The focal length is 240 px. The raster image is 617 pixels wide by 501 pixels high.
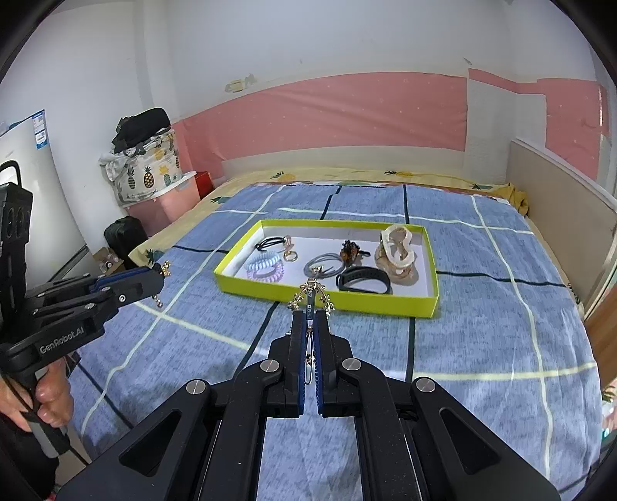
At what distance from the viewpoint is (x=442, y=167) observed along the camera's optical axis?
1.184m

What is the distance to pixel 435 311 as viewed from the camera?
0.239 m

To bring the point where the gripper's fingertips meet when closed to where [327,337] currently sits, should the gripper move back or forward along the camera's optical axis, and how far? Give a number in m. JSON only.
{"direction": "back", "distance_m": 0.034}

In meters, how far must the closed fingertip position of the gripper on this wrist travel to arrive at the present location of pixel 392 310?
0.145

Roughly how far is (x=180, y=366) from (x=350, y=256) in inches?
10.02

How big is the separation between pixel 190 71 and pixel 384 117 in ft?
5.013

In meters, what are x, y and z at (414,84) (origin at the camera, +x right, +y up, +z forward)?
(0.595, 0.964, 0.953)

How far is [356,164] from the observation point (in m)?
1.391

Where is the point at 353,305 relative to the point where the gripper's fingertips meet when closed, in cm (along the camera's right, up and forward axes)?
(4.9, -1.4, 12.3)

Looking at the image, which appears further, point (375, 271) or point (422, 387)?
point (375, 271)

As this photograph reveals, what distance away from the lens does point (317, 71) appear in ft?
3.568

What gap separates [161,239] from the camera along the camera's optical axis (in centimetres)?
106.5

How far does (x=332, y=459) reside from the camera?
0.136 metres

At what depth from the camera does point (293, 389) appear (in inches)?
2.72

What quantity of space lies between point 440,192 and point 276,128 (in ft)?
4.239

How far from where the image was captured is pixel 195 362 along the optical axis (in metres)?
0.226

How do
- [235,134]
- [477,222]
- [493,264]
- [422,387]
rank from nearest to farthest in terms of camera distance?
[422,387] < [493,264] < [477,222] < [235,134]

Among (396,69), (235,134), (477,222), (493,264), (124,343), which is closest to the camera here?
(124,343)

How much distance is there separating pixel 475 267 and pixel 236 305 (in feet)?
1.121

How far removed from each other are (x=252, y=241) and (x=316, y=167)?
1253 millimetres

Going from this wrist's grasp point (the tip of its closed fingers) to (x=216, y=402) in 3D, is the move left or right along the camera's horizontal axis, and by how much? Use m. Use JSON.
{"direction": "left", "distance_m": 0.031}

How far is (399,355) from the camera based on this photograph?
0.679ft

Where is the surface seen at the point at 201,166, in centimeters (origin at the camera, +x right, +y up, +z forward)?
(-90.7, 79.6, 179.2)

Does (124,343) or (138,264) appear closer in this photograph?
(124,343)

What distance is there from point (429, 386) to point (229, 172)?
1952mm

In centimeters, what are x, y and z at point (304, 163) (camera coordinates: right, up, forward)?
(-1.8, 63.6, 150.6)

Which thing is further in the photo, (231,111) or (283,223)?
(231,111)
